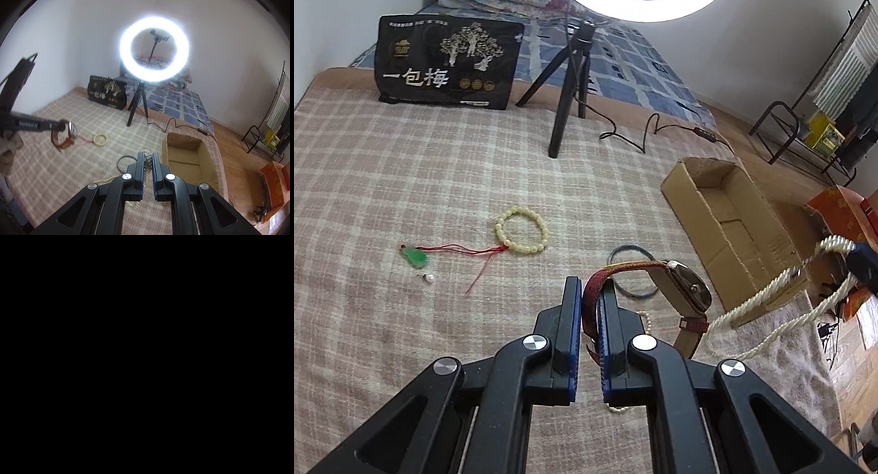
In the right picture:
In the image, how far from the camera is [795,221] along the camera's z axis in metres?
1.325

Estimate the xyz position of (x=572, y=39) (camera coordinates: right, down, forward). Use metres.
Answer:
(-0.019, -0.273, 0.332)

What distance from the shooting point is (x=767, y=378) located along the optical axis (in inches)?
12.06

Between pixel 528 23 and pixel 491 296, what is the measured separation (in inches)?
37.86

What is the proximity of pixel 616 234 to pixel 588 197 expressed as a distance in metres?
0.063

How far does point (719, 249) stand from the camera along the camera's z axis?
34.9 cm

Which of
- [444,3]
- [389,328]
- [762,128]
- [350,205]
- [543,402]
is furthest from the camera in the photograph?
[762,128]

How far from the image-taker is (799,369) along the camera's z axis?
335 millimetres

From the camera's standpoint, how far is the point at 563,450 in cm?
20.5

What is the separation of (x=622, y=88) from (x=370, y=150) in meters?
0.596

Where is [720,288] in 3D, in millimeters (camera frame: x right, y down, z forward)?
(181, 72, 357)

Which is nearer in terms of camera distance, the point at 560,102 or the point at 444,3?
the point at 560,102

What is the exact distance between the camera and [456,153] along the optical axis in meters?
0.344

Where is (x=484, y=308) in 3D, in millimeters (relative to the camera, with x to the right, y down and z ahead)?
(-96, 69, 257)

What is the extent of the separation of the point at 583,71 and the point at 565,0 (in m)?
0.737

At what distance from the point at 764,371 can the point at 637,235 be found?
10.63 inches

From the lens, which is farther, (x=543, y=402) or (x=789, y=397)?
(x=789, y=397)

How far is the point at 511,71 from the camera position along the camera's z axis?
0.382 m

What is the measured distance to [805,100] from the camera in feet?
5.002

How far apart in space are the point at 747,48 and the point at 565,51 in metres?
1.820

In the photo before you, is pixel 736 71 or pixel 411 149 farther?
pixel 736 71

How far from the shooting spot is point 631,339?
79 millimetres

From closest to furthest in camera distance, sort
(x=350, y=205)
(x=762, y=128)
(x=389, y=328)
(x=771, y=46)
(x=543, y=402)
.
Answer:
(x=543, y=402) < (x=389, y=328) < (x=350, y=205) < (x=771, y=46) < (x=762, y=128)
